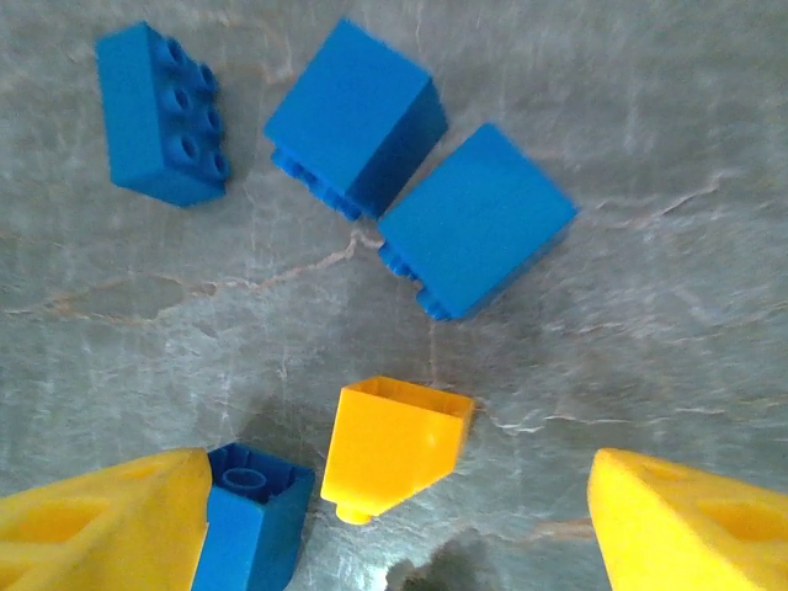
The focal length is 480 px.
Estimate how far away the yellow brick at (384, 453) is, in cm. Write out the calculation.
Physical size: about 3.1 cm
Endpoints: (330, 441), (452, 469)
Size in pixels = sqrt((452 - 330)^2 + (469 - 441)^2) = 125 px
Depth = focal length * physical size / size in pixels = 480 * 3.1 / 125 = 11.9 cm
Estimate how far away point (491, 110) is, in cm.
14.9
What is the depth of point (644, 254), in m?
0.136
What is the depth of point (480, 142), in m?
0.118
